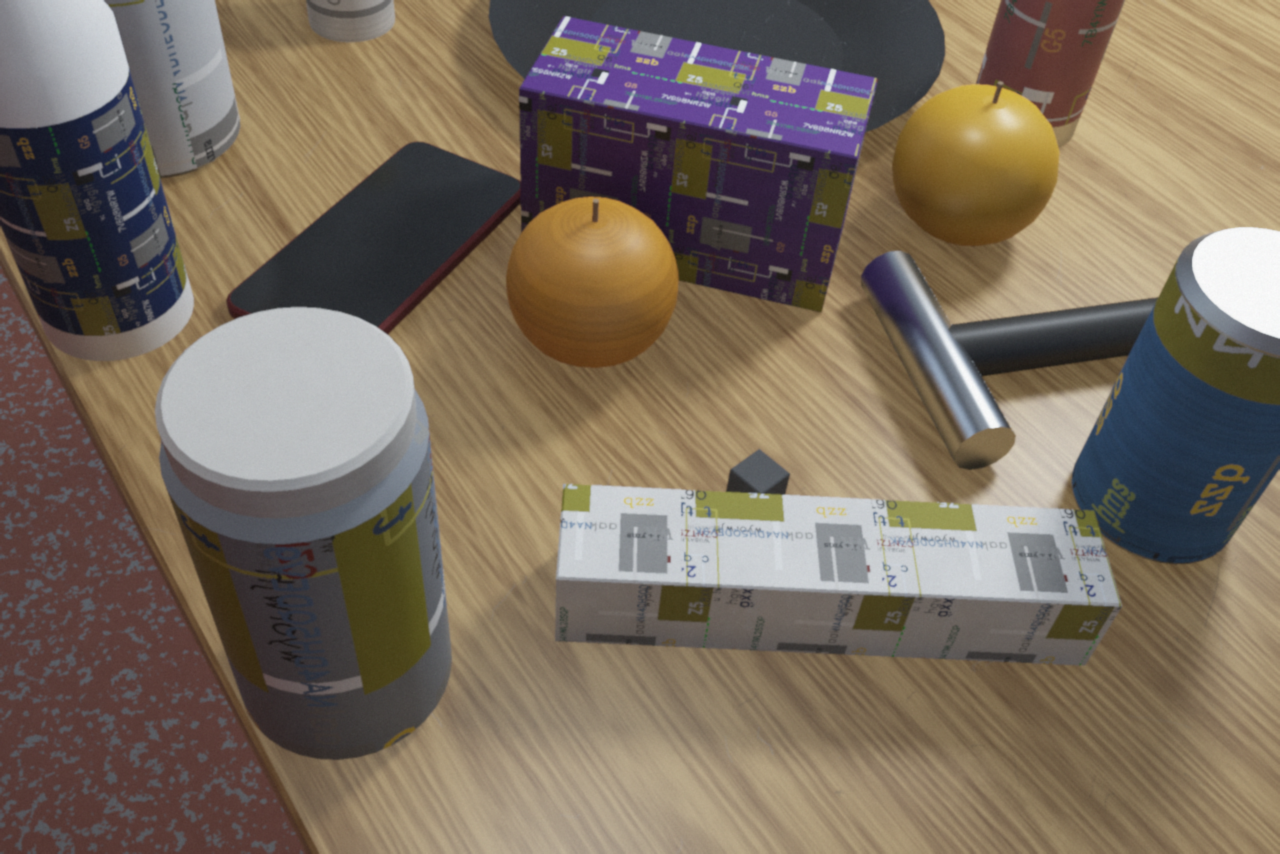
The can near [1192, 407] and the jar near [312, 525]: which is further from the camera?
The can
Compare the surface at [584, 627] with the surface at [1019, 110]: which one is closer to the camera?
The surface at [584, 627]
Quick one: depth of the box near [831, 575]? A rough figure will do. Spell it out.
Forty-three centimetres
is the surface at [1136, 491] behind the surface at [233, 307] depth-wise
Nope
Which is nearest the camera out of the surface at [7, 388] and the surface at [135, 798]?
The surface at [135, 798]
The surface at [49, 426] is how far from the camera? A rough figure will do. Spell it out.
One hundred thirty-nine centimetres
